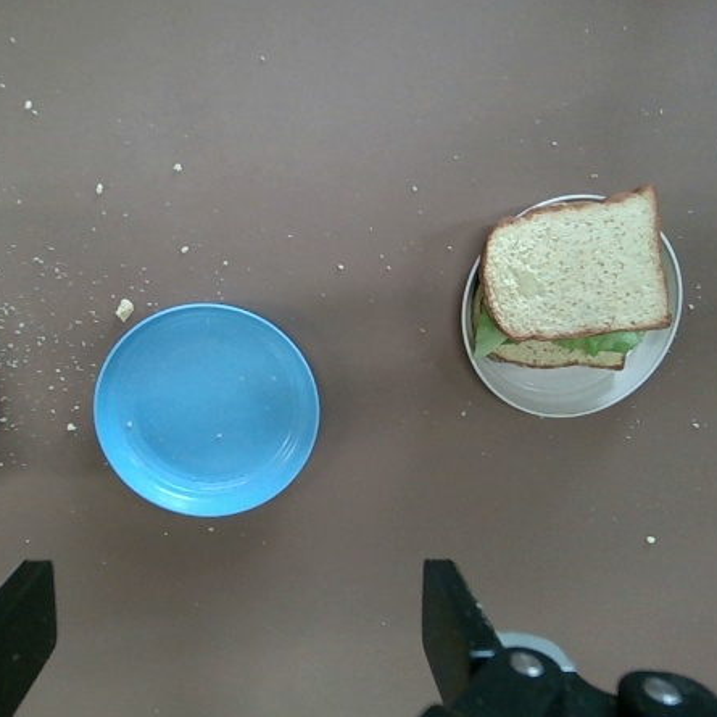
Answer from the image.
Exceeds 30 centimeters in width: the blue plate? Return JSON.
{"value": false}

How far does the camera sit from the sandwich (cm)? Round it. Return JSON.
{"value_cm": 50}

